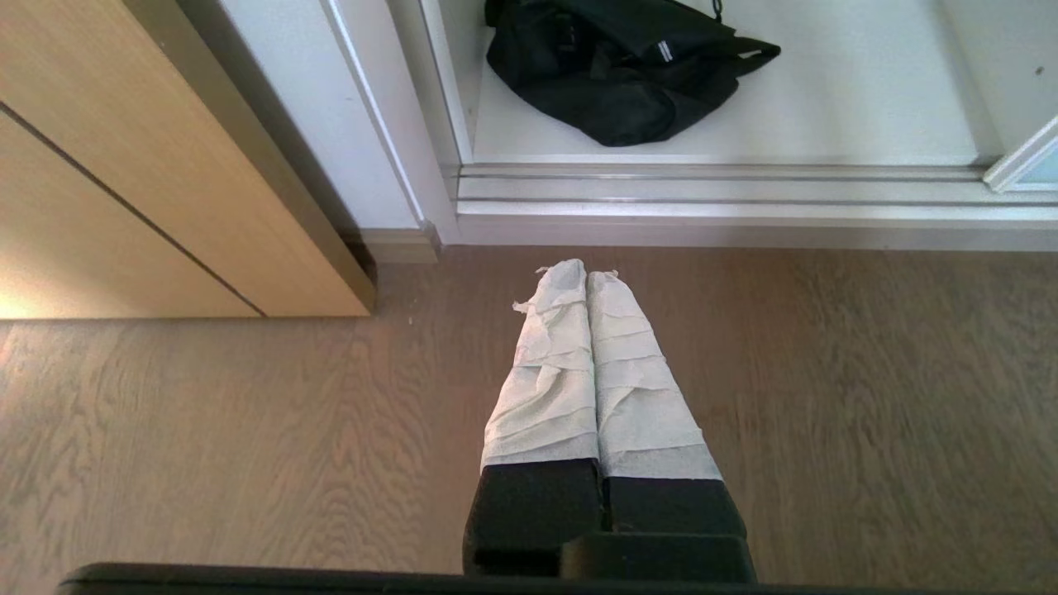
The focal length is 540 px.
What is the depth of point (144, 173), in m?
0.452
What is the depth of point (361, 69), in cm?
50.1
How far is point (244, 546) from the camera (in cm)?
64.0
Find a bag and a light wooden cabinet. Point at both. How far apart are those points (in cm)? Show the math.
Bag: pixel (619, 65), depth ~ 72.2 cm
Light wooden cabinet: pixel (123, 164), depth ~ 44.1 cm
Offset in the image plane ~ 50.4 cm
Depth offset = 72.2 - 44.1 = 28.1 cm
Straight-line distance = sqrt(offset in the image plane**2 + depth offset**2) = sqrt(50.4**2 + 28.1**2) = 57.7 cm
